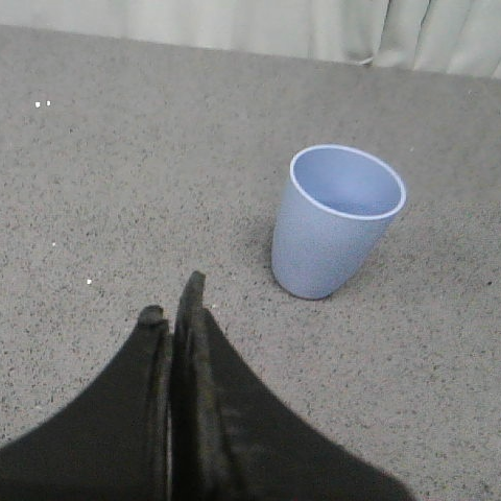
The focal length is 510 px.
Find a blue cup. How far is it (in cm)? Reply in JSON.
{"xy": [343, 195], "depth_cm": 39.9}
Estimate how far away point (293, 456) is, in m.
0.07
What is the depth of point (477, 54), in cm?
71.1
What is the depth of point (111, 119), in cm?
55.5
